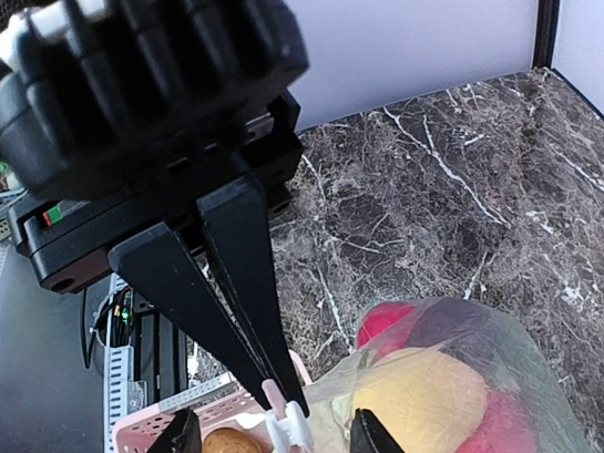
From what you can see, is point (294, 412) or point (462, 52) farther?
point (462, 52)

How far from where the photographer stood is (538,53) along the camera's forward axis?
1.940 ft

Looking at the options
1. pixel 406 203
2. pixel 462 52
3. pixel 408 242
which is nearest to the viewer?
pixel 408 242

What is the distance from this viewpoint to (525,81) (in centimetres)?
56.4

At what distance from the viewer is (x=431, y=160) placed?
513 millimetres

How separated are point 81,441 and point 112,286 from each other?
235 millimetres

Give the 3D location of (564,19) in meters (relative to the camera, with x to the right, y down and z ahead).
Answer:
(0.479, -0.371, 0.503)

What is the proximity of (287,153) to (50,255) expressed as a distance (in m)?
0.086

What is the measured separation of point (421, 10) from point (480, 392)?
21.86 inches

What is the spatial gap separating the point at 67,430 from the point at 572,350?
2.057ft

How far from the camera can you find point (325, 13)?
1.651 feet

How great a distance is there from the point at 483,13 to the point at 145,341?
73.7 cm

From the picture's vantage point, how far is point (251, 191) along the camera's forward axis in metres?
0.107

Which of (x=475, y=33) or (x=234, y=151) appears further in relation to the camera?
(x=475, y=33)

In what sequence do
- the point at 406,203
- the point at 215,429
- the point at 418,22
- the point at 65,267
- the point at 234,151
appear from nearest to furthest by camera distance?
the point at 65,267, the point at 234,151, the point at 215,429, the point at 406,203, the point at 418,22

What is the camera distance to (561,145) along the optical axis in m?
0.470

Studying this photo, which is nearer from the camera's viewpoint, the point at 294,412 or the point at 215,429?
the point at 294,412

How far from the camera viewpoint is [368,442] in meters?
0.075

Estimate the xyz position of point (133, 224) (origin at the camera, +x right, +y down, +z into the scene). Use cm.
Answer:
(-4.6, -0.1, 9.7)

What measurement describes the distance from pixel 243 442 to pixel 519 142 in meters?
0.530

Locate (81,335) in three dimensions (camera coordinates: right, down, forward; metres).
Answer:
(-0.292, 0.145, 0.432)

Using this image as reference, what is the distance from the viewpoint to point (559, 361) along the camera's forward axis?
320 mm

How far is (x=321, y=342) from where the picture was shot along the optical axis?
1.320 feet
